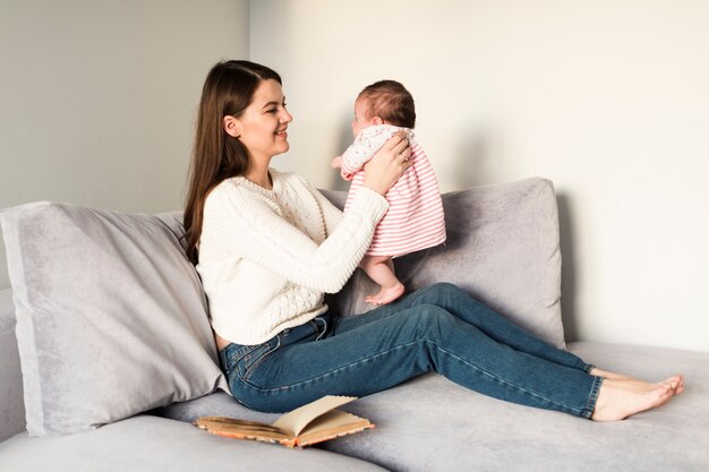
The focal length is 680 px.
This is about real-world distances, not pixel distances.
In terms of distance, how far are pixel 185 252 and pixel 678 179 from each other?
1.47 m

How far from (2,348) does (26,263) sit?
0.82ft

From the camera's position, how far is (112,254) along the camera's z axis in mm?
1474

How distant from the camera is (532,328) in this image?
191cm

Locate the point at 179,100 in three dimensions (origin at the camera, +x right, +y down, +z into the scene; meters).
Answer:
(-0.66, -0.51, 2.55)

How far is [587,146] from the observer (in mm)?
2191

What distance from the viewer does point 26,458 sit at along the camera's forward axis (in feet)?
4.15

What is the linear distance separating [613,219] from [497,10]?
0.82 m

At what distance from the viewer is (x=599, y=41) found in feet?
7.05

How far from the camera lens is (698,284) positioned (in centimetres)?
205

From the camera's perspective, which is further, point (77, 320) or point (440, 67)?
point (440, 67)

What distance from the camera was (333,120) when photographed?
2.75 meters

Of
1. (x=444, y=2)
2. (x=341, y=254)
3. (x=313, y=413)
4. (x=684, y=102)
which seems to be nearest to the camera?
(x=313, y=413)

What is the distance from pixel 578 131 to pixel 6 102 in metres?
1.73

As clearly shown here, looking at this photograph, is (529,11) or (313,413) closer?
(313,413)

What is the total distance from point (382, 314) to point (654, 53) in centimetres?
116

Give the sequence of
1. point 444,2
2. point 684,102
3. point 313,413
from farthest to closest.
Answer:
point 444,2
point 684,102
point 313,413

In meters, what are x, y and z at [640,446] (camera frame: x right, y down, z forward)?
(0.54, 0.40, 1.27)

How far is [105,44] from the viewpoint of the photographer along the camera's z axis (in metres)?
2.22

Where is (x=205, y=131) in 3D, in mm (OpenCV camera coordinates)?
(-392, -275, 1780)

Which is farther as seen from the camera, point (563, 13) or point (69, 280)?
point (563, 13)

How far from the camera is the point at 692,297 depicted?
2.06 m

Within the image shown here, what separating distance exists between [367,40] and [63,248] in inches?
63.6
